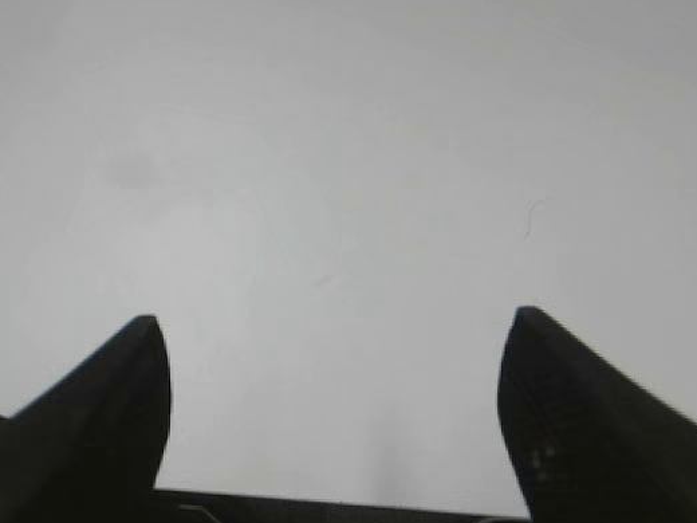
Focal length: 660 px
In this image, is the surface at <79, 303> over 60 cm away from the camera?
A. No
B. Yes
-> A.
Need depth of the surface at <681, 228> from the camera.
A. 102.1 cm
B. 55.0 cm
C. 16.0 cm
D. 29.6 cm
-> D.
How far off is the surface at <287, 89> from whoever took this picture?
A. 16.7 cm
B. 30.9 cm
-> B.
